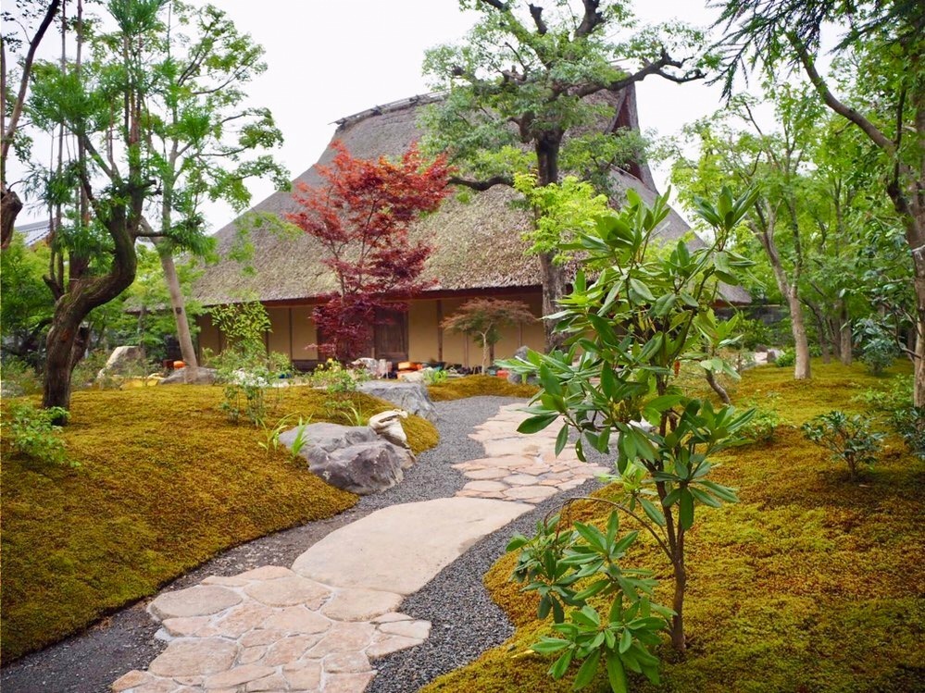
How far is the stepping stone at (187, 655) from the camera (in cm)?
275.4
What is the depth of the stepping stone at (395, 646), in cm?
277.3
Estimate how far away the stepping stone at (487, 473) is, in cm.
562.1
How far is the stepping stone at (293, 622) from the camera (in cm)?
304.3
